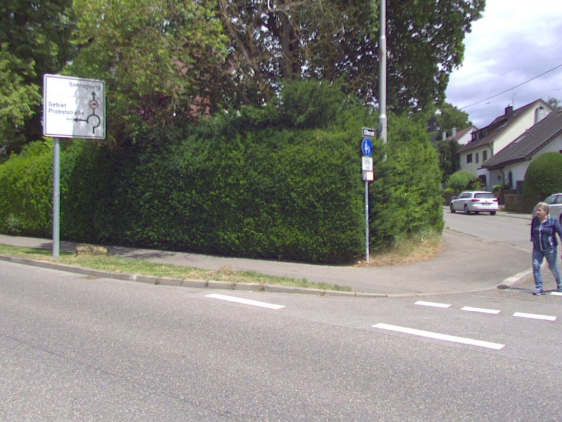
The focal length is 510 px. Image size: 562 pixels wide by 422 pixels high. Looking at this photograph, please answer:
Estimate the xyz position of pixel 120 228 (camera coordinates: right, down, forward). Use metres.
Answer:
(-5.26, 0.55, 16.50)

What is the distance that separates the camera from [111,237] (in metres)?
16.9

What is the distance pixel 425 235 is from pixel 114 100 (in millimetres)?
9862

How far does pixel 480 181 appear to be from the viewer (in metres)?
51.9

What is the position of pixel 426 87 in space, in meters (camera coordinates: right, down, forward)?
(5.30, -4.36, 18.76)

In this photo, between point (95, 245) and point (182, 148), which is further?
point (95, 245)

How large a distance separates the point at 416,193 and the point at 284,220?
3.64 m

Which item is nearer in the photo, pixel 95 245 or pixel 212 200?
pixel 212 200

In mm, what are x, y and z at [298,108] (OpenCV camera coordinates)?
(439, -2568, 13083)

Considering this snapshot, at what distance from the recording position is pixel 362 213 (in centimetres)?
1161

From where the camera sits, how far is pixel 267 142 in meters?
13.1

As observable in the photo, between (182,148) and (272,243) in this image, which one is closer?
(272,243)

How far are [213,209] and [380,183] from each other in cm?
466

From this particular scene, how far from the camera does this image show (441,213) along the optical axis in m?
15.7

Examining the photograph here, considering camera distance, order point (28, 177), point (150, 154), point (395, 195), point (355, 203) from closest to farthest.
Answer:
1. point (355, 203)
2. point (395, 195)
3. point (150, 154)
4. point (28, 177)

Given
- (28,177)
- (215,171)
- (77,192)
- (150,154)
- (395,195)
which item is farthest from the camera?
(28,177)

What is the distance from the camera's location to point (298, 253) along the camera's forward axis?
12.4 m

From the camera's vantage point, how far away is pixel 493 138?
190 feet

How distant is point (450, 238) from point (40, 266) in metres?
11.9

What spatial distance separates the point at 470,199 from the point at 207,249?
75.9 ft

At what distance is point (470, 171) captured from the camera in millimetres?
53306

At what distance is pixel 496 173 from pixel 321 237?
46242mm

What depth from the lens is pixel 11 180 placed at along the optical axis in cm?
2171
